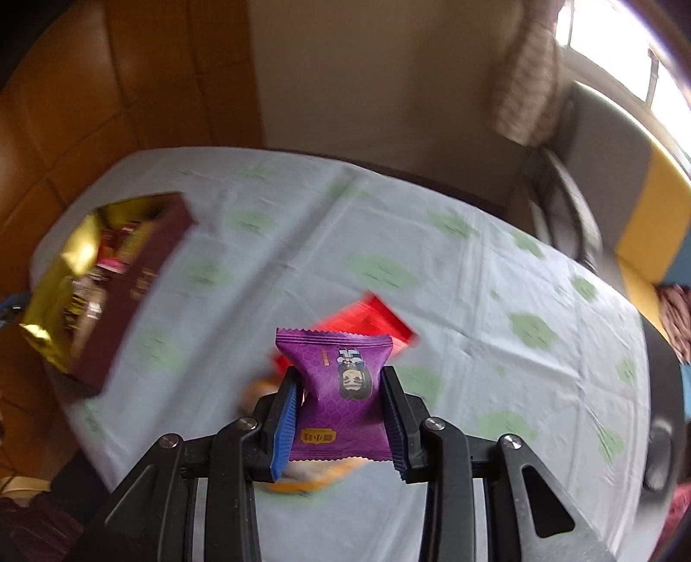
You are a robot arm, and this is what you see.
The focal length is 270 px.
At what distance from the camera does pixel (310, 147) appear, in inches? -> Looks like 52 in.
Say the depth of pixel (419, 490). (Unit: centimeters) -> Estimated at 17 cm.
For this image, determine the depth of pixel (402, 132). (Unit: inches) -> The depth is 41 in.
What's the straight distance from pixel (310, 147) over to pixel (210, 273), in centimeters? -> I get 134 cm.
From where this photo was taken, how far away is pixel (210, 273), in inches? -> About 11 in.
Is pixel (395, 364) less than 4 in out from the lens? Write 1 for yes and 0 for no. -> 0
